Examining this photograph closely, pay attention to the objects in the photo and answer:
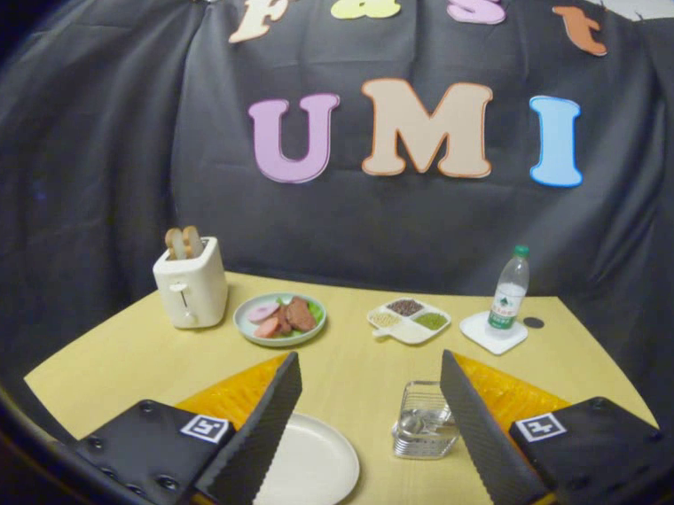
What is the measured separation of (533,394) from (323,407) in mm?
419

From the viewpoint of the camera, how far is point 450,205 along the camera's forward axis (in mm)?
705

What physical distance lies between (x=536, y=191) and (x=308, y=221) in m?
0.65

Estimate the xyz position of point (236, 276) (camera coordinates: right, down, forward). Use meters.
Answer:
(-0.342, 0.095, 0.942)

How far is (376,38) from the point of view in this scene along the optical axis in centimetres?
55.9

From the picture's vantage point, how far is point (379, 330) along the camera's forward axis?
0.60 metres

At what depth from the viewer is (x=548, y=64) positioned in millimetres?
446

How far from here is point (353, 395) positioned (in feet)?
1.46

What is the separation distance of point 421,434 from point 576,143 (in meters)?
0.83

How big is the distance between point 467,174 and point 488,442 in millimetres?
722

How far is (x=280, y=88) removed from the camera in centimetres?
69.0

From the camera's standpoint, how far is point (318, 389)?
0.46 m

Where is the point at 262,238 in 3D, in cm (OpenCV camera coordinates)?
(-23.9, -4.9, 91.1)

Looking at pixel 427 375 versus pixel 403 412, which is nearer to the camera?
pixel 403 412

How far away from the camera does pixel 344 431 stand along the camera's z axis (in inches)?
14.33

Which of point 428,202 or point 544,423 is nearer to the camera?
point 544,423

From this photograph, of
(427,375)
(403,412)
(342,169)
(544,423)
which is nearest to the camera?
(544,423)
